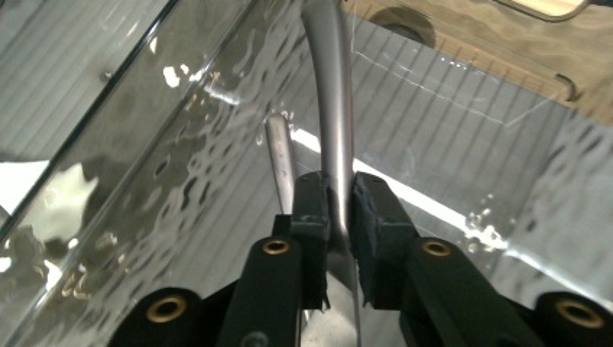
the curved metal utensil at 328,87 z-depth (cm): 8
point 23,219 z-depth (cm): 10
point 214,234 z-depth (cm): 17
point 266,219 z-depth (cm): 17
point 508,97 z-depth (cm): 18
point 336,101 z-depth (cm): 8
